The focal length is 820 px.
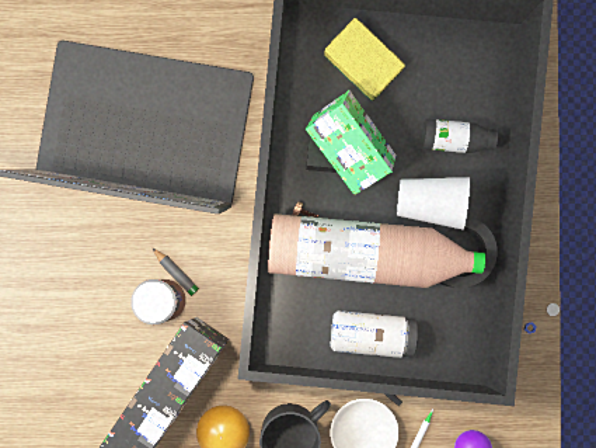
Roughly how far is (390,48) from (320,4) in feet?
0.427

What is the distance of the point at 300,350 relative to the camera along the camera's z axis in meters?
1.294

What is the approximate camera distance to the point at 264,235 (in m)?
1.306

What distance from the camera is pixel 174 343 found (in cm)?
113.3

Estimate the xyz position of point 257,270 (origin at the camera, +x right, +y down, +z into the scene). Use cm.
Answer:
(-5.9, 6.7, 118.5)

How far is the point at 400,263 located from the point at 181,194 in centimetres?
36.0

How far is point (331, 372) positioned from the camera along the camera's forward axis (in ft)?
4.133

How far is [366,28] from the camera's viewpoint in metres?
1.297

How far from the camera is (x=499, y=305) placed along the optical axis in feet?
4.153

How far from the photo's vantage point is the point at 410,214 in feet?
4.014

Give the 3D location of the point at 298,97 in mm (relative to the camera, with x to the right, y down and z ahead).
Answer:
(-1, -199, 1322)

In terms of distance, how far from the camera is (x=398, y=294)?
1.303 metres

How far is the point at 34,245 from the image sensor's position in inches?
51.27

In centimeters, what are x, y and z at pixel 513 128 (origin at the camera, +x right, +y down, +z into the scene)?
(33.5, -14.7, 130.3)
